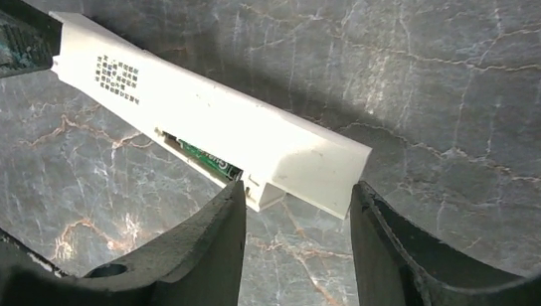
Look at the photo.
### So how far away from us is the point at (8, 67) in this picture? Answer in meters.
0.152 meters or so.

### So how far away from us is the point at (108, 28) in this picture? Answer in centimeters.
Around 23.6 centimeters.

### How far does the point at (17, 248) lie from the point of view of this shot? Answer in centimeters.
The camera is 34.1 centimeters from the point at (17, 248).

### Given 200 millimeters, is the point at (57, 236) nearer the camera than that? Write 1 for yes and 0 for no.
0

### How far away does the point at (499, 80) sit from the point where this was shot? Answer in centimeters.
About 13.6 centimeters from the camera.

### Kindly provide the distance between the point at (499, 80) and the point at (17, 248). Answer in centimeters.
Straight line: 35.0 centimeters.

